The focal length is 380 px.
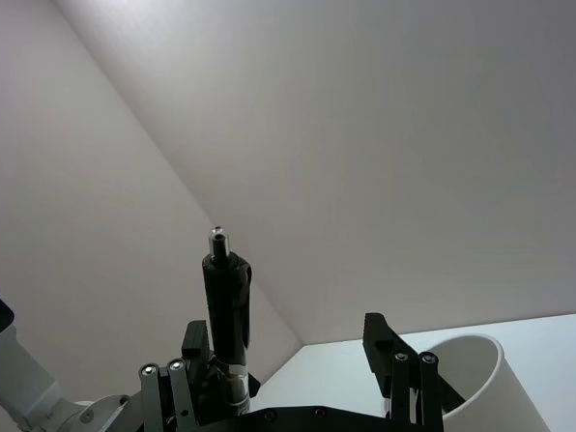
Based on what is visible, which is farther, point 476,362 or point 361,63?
point 361,63

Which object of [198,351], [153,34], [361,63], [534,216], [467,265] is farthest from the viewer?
[153,34]

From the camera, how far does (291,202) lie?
67.8 cm

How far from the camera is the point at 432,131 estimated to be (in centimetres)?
41.6

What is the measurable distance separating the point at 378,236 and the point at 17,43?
36.48 inches

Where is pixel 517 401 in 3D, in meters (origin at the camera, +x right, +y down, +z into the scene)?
(0.132, 0.107, 0.220)

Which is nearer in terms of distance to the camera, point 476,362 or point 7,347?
point 7,347

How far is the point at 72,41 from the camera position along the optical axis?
93.1cm

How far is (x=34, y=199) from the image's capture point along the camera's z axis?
2.592 feet

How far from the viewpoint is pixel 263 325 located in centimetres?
94.8

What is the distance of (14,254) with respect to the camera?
743mm

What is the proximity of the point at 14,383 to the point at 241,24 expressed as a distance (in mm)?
492

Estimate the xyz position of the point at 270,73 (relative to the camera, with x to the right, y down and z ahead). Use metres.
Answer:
(-0.026, -0.204, 0.544)

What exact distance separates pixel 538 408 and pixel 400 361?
28.0 cm

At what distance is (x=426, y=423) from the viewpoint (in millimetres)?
126

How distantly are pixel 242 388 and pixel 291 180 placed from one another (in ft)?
1.686

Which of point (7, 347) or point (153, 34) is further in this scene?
point (153, 34)

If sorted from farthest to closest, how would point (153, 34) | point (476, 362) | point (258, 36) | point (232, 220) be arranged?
point (232, 220) → point (153, 34) → point (258, 36) → point (476, 362)

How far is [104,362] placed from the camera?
2.541ft

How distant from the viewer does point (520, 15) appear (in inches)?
12.15

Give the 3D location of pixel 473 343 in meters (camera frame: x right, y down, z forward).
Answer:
(0.132, 0.091, 0.273)

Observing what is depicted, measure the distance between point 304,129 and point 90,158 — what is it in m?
0.582

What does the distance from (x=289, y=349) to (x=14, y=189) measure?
0.720 m
